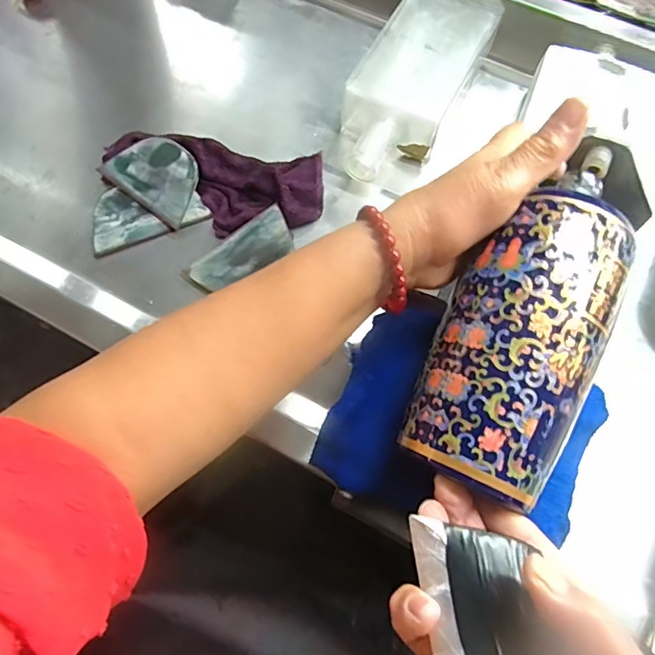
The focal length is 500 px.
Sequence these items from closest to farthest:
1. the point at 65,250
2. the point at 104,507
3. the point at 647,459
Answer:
the point at 104,507 → the point at 647,459 → the point at 65,250

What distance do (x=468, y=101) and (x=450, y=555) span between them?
0.427 meters

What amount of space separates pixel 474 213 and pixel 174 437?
0.608 ft

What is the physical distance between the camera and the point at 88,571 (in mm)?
203

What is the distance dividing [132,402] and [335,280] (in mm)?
114

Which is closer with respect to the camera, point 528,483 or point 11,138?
point 528,483

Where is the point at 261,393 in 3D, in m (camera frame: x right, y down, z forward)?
(-0.035, 0.035, 0.263)

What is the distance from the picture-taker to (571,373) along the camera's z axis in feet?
0.785

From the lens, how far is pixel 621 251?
0.253 m

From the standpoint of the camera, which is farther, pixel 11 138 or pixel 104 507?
pixel 11 138

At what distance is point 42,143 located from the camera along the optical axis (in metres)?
0.576

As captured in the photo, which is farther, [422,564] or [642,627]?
[642,627]

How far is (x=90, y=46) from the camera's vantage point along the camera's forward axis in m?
0.566

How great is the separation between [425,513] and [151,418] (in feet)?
0.451

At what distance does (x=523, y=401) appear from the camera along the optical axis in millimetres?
234

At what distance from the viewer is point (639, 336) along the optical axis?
0.414 metres

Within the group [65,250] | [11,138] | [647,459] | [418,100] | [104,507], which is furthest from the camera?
[65,250]

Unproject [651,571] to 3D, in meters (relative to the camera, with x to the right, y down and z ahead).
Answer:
(0.211, 0.159, 0.326)

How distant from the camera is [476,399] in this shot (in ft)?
0.781

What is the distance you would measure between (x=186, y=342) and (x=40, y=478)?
83 millimetres

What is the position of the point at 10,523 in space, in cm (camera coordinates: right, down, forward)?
(-11.9, 7.4, 18.6)

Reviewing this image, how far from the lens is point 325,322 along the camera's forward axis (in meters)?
0.261

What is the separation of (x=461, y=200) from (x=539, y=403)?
0.106 m
